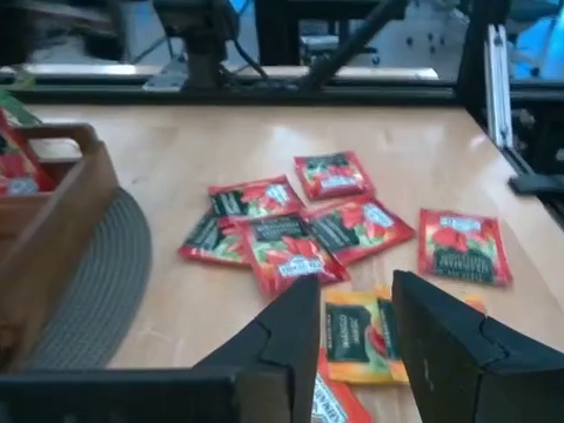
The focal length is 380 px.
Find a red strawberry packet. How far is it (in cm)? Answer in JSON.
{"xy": [462, 253], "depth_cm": 28.7}
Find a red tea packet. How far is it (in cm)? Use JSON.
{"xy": [212, 244], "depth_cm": 29.1}
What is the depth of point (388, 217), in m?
0.319
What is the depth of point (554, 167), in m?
0.563
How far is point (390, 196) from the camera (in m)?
0.353
